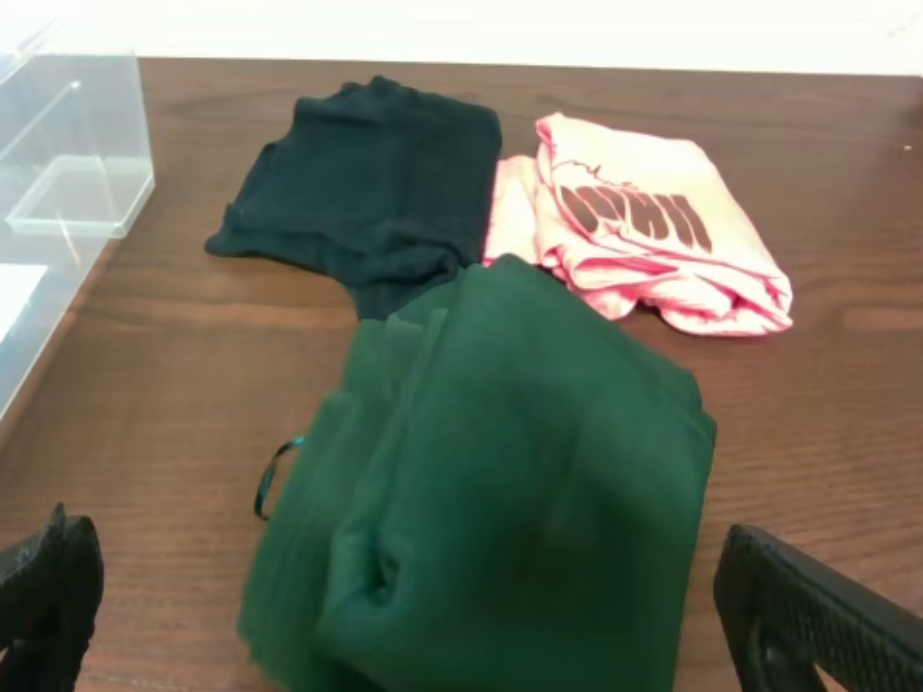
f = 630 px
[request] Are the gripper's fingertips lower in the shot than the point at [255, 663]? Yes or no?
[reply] No.
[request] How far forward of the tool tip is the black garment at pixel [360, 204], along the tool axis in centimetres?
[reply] Close to 29.3 cm.
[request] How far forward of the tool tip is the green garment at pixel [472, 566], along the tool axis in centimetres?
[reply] Close to 5.7 cm.
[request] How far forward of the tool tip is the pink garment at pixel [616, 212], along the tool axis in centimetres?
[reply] Close to 25.0 cm.
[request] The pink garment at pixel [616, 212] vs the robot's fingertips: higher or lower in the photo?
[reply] The pink garment at pixel [616, 212] is higher in the photo.
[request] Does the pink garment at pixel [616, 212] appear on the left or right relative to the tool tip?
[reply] I'd say right.
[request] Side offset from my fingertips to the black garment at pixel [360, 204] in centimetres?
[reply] Should be 3.0 cm left.
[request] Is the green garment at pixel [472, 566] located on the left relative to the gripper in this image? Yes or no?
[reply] No
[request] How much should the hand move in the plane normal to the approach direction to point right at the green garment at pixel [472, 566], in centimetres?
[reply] Shift 1.7 cm right and 5.4 cm down.
